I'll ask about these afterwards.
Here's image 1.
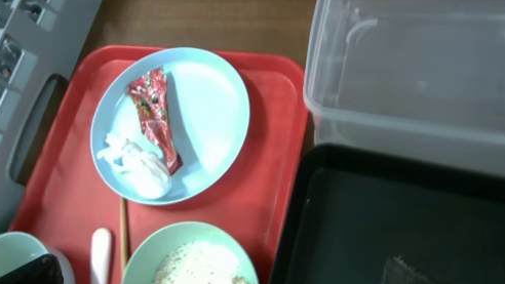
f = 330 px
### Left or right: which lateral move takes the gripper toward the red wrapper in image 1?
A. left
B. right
A.

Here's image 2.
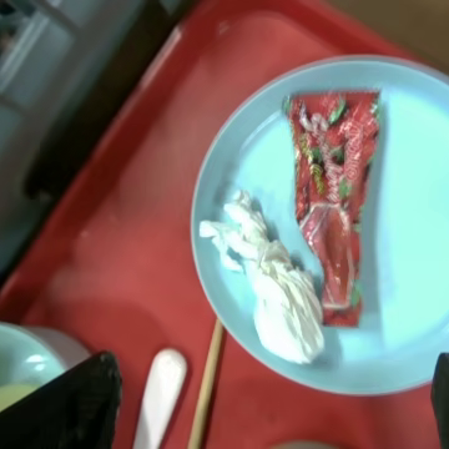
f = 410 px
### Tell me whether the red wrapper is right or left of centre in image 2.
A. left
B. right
B.

